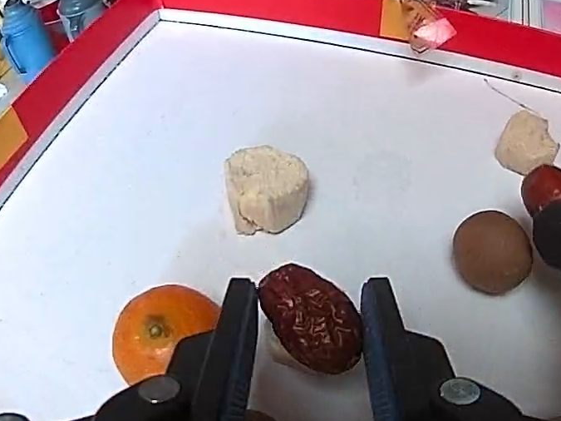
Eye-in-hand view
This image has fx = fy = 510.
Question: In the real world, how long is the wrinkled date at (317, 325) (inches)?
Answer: It measures roughly 1.2in.

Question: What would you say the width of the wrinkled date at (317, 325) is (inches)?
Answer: About 0.7in, judging by the image.

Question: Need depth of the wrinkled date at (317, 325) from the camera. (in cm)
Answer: Approximately 11.4cm.

